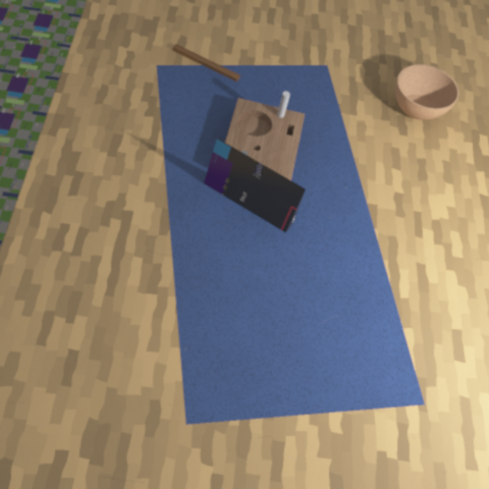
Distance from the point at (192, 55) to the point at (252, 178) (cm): 27.5
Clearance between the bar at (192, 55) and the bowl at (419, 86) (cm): 22.8
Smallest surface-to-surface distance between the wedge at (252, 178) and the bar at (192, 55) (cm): 18.1
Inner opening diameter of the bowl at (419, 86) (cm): 8.6
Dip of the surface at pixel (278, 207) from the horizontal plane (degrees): 75
